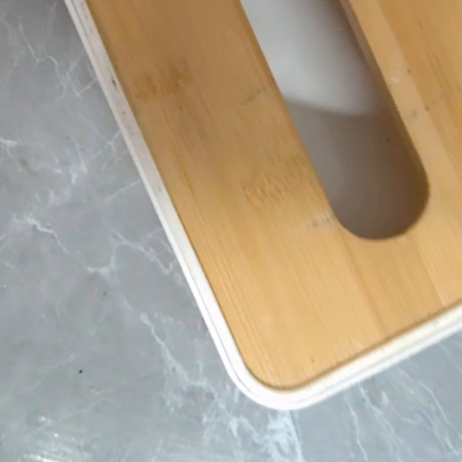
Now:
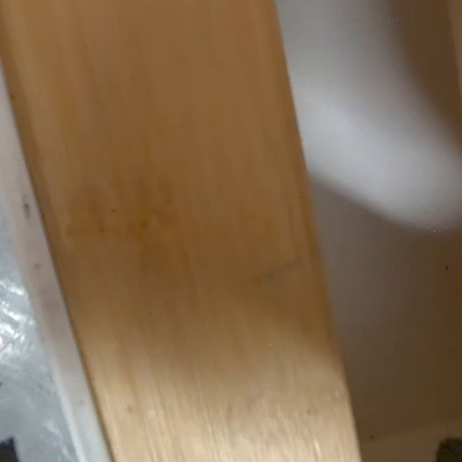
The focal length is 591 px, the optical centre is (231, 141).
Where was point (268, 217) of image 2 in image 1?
[241, 65]
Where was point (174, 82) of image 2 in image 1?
[177, 5]
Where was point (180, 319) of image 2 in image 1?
[205, 132]
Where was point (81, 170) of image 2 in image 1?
[138, 60]
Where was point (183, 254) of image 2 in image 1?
[200, 95]
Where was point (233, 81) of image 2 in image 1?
out of view
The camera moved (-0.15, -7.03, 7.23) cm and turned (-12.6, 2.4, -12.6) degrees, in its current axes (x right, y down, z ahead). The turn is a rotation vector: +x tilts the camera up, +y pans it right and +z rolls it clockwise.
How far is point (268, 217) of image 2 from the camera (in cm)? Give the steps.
Match in image 1: (241, 65)
Lens distortion: small, but non-square pixels can throw off triangulation
Depth ≈ 9.6 cm
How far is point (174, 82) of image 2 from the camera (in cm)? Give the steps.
Match in image 1: (177, 5)
Lens distortion: small, but non-square pixels can throw off triangulation
Depth ≈ 9.1 cm
